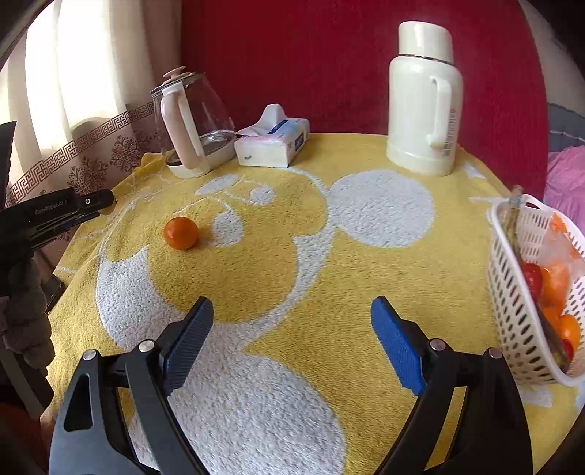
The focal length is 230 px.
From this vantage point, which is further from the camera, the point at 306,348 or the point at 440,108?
the point at 440,108

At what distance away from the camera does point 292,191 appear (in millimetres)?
275

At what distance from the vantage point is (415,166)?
0.956 ft

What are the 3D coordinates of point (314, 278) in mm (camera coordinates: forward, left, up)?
(184, -20, -32)

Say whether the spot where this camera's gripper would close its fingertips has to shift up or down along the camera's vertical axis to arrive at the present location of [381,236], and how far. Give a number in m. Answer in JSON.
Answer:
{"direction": "up", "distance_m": 0.039}

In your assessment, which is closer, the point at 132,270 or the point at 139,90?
the point at 132,270

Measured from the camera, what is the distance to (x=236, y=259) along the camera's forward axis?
0.210 metres

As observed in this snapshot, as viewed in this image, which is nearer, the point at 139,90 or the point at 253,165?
the point at 253,165

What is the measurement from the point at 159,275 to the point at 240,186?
0.538 ft

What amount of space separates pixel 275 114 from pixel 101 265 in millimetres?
377

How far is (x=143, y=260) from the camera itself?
0.744 feet

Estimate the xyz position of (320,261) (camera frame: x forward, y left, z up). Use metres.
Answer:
(0.196, -0.027, -0.019)

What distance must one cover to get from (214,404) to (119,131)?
79.9 cm

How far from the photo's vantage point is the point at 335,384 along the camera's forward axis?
4.68 inches

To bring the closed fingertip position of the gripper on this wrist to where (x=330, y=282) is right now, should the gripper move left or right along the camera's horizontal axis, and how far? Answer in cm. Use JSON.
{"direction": "right", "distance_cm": 3.2}

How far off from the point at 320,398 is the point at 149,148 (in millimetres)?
939

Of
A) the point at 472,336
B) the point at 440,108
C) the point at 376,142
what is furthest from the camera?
the point at 376,142

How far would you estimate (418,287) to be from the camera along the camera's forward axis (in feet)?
0.525

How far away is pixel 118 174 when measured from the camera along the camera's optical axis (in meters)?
0.586

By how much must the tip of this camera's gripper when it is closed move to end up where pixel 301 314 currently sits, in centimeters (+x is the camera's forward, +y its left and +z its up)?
(3.2, -0.7, -1.9)

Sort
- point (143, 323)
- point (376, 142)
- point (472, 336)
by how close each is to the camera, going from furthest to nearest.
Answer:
1. point (376, 142)
2. point (143, 323)
3. point (472, 336)

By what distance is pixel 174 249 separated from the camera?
234 mm

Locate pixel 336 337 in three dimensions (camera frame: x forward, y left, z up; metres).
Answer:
(0.143, -0.032, -0.068)

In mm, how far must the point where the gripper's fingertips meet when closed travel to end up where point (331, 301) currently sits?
49

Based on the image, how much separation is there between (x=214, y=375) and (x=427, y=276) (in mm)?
186

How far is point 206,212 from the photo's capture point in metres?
0.267

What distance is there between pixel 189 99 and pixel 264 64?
1.933 ft
